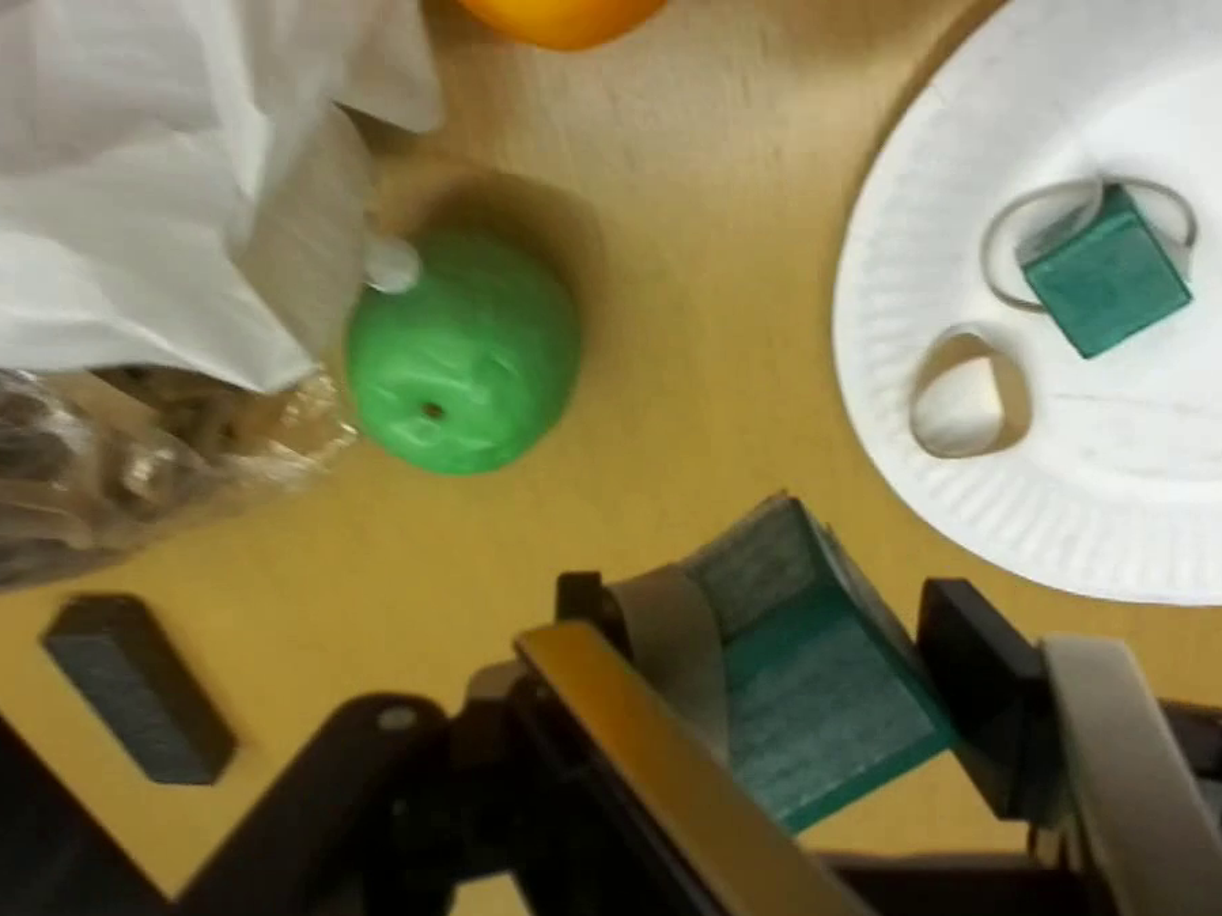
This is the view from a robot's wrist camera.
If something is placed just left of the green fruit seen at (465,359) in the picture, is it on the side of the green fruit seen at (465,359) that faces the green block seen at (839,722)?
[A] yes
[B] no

[B] no

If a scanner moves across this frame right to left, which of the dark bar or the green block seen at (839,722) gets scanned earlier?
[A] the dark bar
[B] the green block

[B] the green block

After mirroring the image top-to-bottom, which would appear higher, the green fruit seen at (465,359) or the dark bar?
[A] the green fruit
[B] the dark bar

[B] the dark bar

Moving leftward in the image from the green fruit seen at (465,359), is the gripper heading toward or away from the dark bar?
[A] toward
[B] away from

[A] toward

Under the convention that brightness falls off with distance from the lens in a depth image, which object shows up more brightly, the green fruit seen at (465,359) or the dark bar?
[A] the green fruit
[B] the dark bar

[A] the green fruit

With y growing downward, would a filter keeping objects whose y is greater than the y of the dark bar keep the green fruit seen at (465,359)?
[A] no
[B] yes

[A] no

